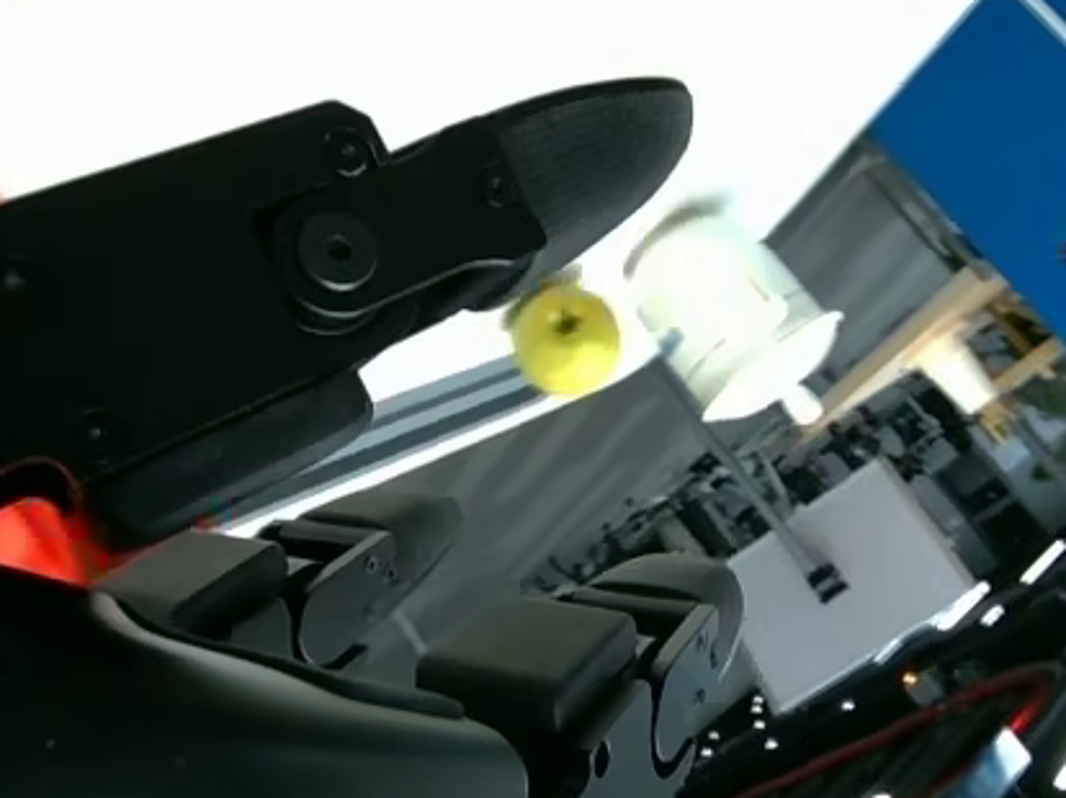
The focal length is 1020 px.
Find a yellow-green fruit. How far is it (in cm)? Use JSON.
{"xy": [562, 328], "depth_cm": 49.4}
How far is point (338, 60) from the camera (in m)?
0.308
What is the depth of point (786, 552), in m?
1.639
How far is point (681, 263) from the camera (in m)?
0.543
